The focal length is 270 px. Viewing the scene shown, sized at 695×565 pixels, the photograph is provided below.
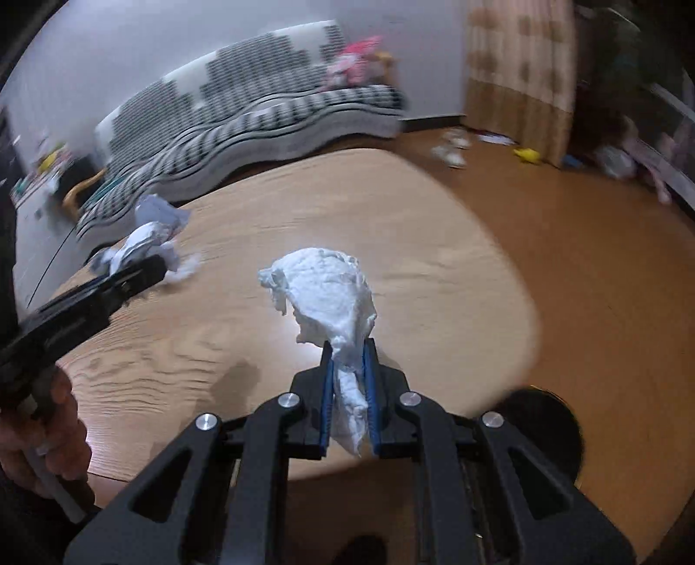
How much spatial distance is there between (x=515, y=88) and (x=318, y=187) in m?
1.843

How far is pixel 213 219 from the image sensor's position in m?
0.424

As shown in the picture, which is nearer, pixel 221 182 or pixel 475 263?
pixel 475 263

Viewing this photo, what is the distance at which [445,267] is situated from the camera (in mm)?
264

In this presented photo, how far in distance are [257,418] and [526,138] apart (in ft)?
6.775

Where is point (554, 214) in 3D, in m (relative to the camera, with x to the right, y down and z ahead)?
(0.963, -0.333, 0.939)

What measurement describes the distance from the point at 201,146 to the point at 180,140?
1.560 feet

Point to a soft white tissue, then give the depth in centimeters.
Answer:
(326, 296), 12.2 centimeters

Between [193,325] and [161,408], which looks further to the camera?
[193,325]

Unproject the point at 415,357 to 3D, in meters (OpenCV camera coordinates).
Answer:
(0.055, 0.059, 0.209)

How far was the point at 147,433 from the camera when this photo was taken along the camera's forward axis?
0.606 feet

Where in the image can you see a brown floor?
(608,283)

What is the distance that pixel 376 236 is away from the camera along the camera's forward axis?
0.313 m

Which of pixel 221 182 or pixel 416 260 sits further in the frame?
pixel 221 182

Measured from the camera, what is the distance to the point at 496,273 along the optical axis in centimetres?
24.8

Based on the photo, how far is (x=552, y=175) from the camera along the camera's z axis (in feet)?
3.788

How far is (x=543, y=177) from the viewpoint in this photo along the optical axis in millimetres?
1145

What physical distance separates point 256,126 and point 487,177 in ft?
3.733

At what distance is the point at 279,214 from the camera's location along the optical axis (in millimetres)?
385
